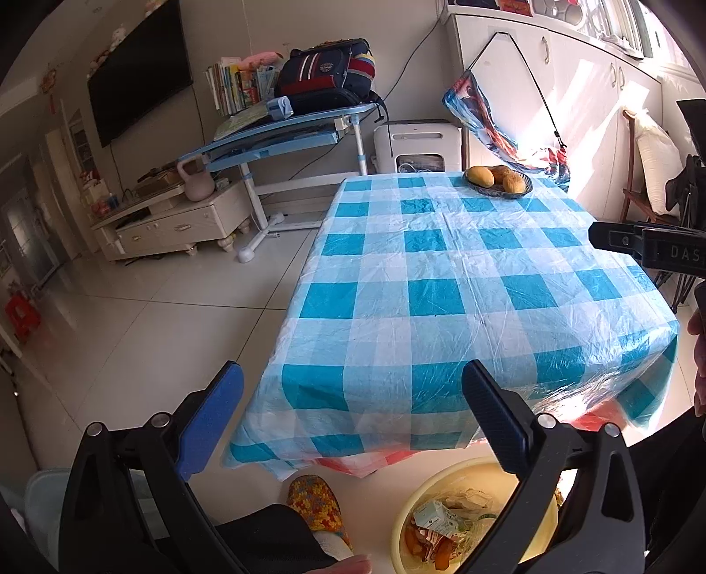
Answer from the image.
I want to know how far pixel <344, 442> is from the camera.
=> ~10.8 inches
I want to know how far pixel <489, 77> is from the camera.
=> ~27.5 inches
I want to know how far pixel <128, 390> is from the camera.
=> ~29.1 inches
